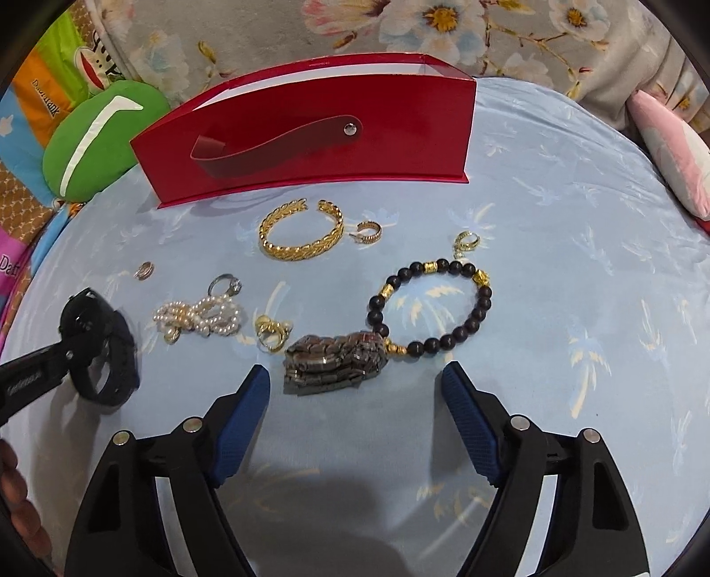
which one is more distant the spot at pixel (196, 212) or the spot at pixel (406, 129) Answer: The spot at pixel (196, 212)
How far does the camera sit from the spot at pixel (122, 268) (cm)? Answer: Approx. 19.2 centimetres
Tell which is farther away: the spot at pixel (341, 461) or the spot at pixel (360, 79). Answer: The spot at pixel (360, 79)
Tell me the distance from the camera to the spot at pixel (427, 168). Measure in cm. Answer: Approx. 20.8 centimetres
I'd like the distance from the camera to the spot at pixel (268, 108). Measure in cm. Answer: Approx. 16.7 centimetres
